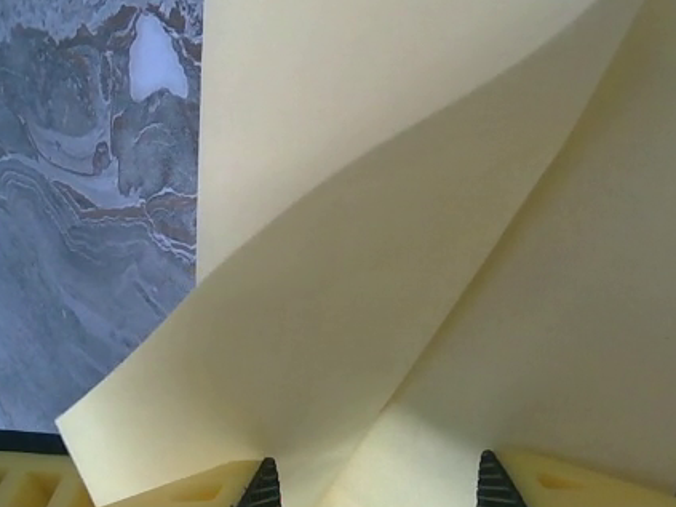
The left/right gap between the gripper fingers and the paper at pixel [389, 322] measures 2mm right.
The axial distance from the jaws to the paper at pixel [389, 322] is 17mm.
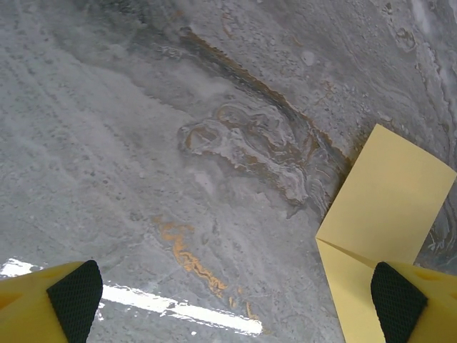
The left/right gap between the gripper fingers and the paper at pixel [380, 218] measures 118mm right.
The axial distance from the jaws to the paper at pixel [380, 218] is 121mm.
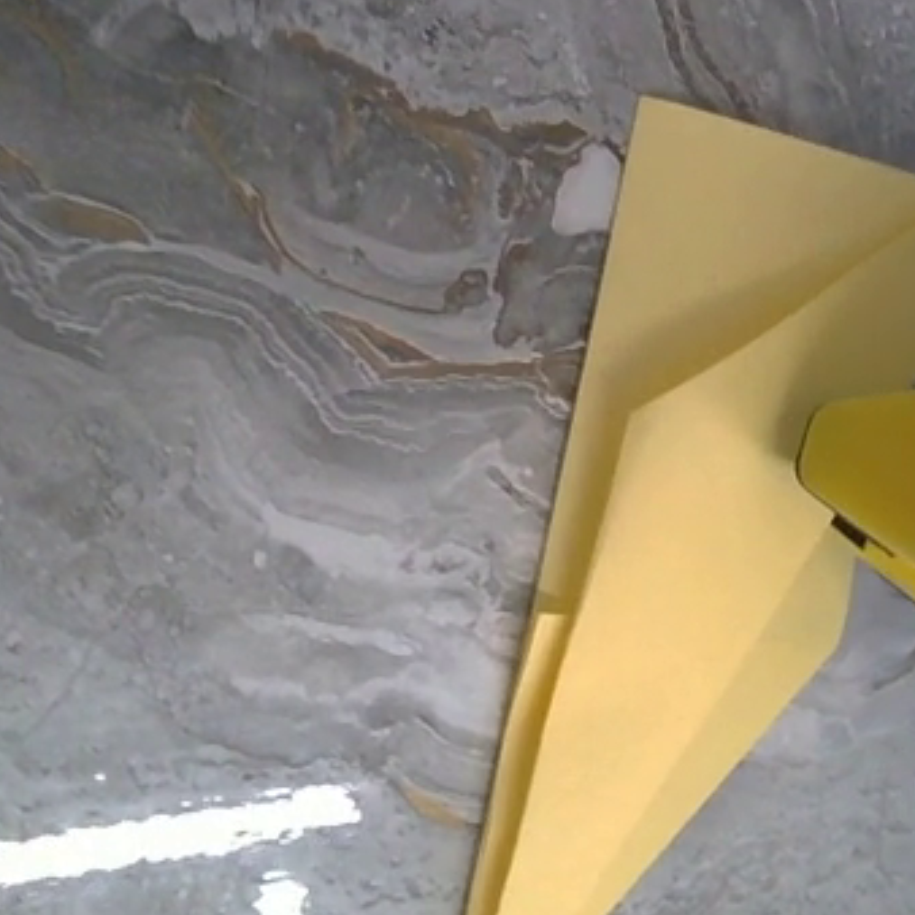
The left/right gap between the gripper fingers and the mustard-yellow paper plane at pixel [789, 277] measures 81mm right.
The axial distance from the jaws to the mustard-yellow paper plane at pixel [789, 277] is 143mm.
